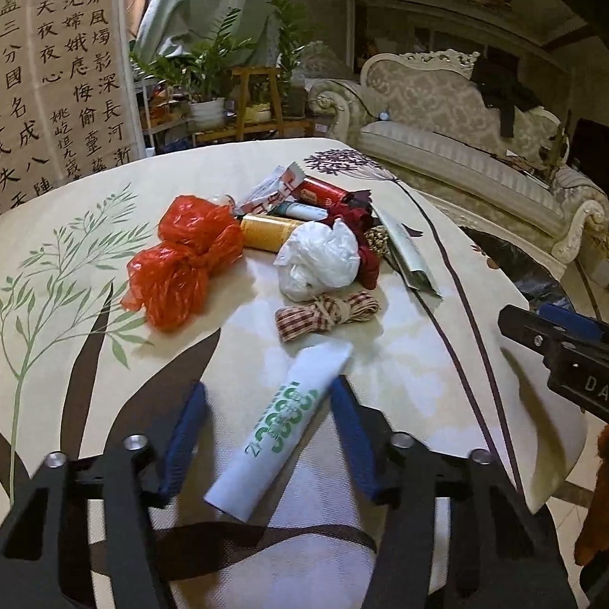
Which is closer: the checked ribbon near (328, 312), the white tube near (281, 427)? white tube
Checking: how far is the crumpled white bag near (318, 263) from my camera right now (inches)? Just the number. 5.2
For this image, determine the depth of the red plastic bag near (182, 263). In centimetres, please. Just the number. 14.6
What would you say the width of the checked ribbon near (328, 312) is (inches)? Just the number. 0.7
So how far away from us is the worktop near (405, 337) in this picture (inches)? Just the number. 5.6
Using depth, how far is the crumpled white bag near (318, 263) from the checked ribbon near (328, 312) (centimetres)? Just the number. 2.5
